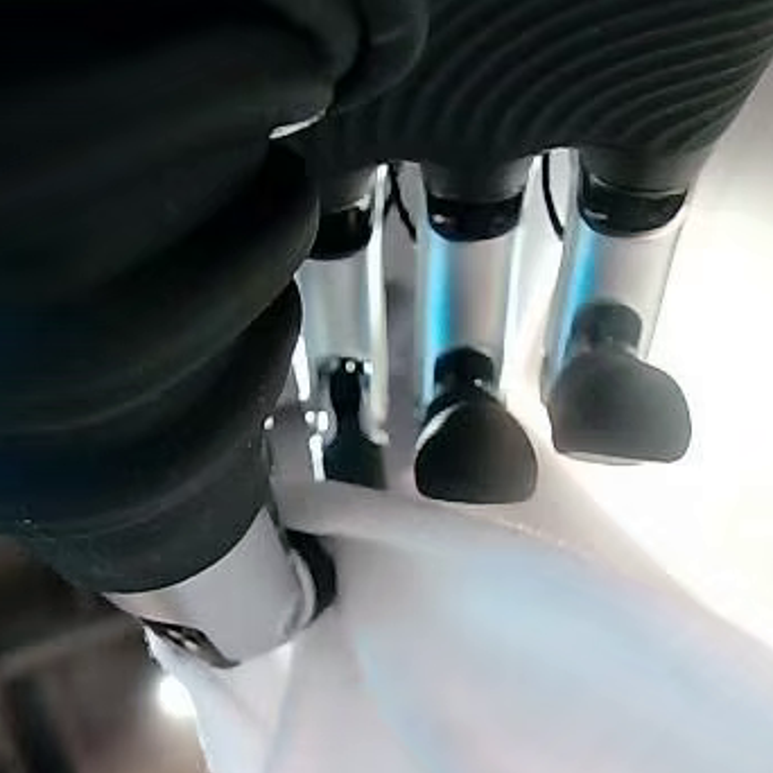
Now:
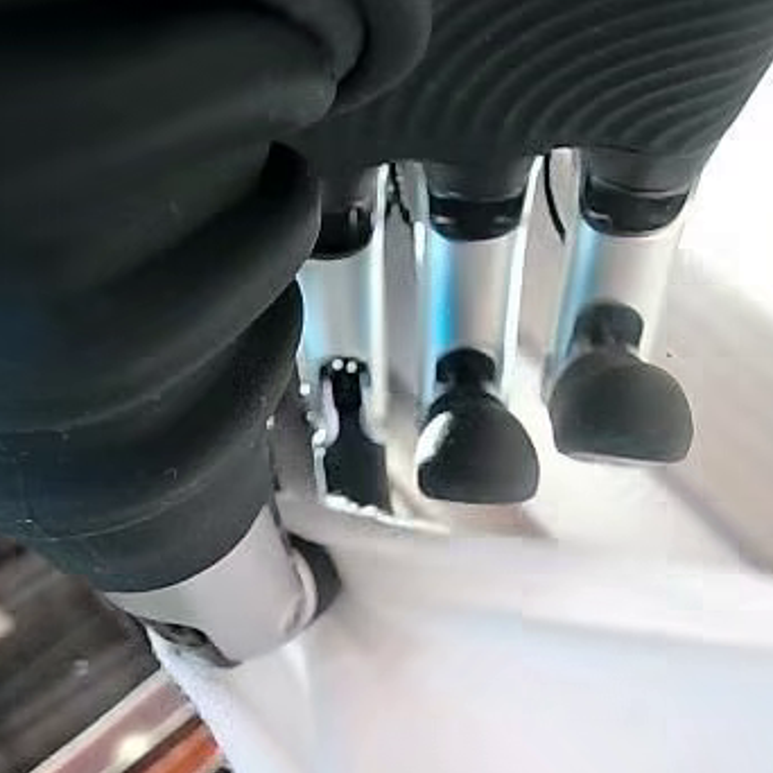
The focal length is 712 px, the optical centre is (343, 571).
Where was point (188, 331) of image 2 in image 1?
on the gripper
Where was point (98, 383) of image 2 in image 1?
on the gripper
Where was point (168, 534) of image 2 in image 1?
on the gripper
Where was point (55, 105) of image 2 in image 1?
on the gripper
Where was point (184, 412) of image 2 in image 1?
on the gripper
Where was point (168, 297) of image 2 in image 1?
on the gripper
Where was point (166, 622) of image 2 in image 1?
on the gripper
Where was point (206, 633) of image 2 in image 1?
on the gripper
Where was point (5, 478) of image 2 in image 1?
on the gripper
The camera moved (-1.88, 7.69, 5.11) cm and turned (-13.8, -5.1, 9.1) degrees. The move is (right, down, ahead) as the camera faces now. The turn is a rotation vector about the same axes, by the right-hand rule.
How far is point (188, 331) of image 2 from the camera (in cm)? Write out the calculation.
Same point in image 1: it moves with the camera, so can't triangulate
Estimated depth ≈ 6.3 cm
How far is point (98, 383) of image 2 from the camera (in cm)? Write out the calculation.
Same point in image 1: it moves with the camera, so can't triangulate
Estimated depth ≈ 6.2 cm
